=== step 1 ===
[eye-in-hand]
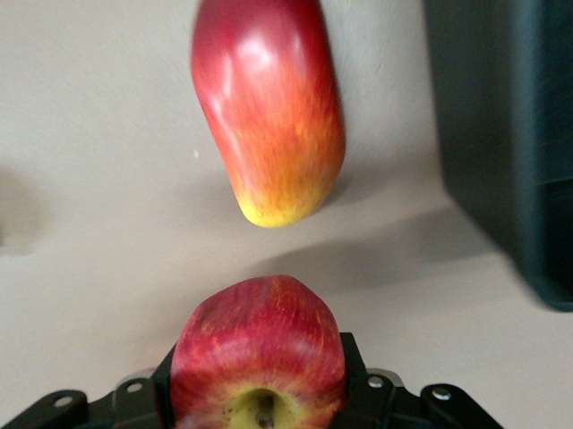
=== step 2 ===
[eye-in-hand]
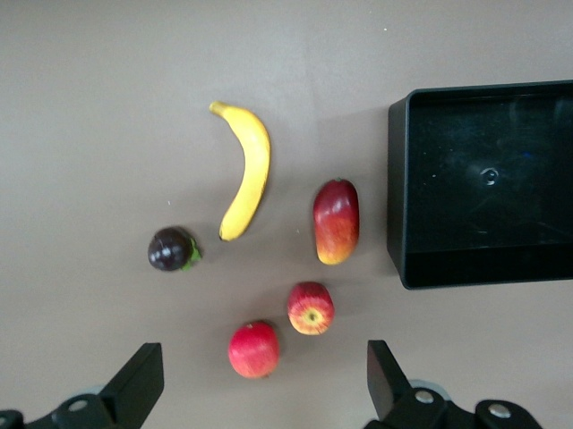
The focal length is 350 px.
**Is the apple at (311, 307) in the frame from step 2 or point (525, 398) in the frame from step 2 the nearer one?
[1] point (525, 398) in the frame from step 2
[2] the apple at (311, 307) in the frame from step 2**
[2]

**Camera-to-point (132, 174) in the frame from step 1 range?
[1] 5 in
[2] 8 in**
[2]

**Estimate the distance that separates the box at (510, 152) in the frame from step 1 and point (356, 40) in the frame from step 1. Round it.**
4 in

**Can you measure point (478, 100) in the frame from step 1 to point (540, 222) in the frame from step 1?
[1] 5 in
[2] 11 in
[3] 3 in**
[3]

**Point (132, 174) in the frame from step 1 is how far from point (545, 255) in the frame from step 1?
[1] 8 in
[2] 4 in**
[1]

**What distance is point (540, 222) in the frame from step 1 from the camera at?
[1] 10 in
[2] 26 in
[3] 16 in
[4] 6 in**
[4]

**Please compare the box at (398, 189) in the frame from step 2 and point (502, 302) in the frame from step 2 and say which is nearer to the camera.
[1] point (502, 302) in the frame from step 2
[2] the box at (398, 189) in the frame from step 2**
[2]

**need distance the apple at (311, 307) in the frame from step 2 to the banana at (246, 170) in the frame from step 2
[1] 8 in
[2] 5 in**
[1]

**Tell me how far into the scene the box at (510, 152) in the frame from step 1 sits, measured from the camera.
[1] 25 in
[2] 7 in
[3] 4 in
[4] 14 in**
[3]

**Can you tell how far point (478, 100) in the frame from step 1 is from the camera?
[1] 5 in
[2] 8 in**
[1]

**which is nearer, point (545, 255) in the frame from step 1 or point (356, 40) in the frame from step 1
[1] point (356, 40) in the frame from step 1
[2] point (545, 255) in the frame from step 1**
[2]

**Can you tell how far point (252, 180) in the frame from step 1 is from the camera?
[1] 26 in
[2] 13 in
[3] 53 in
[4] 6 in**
[4]

